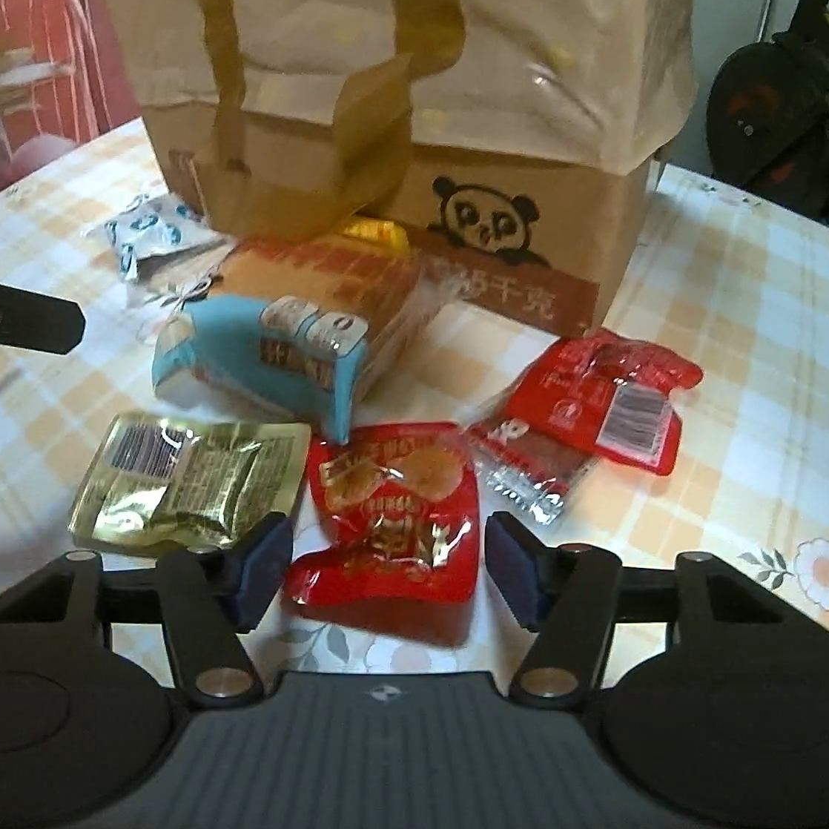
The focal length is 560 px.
| the red packet at (393, 494) grip opening | 50mm |
| the tan bag at (290, 46) depth from viewpoint | 198mm |
| direct distance the tan bag at (290, 46)–the red packet at (393, 494) | 183mm |
